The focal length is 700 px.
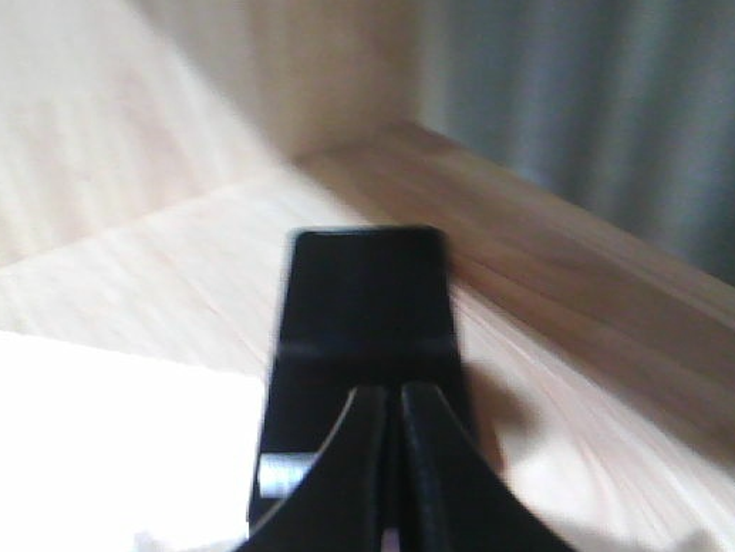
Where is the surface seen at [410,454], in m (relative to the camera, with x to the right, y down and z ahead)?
(0.006, 0.024, 0.093)

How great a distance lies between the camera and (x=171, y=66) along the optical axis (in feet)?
1.09

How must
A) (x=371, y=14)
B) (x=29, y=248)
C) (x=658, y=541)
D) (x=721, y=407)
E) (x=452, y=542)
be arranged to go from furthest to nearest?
(x=371, y=14) → (x=29, y=248) → (x=721, y=407) → (x=658, y=541) → (x=452, y=542)

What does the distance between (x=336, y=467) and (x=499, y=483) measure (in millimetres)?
20

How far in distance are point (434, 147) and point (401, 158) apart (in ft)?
0.11

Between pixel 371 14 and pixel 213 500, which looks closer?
pixel 213 500

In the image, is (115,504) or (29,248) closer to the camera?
(115,504)

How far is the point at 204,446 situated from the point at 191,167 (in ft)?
0.51

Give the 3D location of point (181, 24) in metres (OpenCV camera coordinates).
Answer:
(-0.086, -0.116, 0.328)

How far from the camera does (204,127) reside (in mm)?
357

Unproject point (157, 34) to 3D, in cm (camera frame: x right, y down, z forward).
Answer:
(-9.5, -10.9, 32.2)

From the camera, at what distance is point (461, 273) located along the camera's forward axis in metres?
0.34

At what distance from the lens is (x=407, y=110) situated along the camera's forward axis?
46.3 cm

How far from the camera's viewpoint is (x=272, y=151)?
1.291ft

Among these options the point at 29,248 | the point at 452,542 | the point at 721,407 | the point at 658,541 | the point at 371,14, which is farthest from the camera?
the point at 371,14

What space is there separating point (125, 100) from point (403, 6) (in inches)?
7.09

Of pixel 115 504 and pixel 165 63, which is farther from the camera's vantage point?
pixel 165 63

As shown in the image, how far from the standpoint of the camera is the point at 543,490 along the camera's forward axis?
0.25 meters

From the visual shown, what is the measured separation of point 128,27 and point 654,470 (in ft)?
0.92

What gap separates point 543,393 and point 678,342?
0.07 m

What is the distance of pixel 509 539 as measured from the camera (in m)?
0.07

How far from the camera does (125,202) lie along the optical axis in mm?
343

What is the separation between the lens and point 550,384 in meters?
0.28
